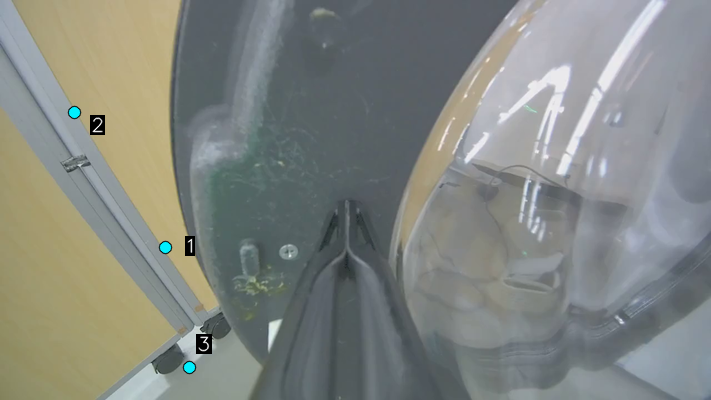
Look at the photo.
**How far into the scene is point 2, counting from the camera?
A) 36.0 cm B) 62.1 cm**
A

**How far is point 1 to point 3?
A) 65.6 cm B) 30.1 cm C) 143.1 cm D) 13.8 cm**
B

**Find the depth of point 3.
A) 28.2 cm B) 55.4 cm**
B

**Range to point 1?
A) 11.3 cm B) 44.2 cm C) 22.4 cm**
B

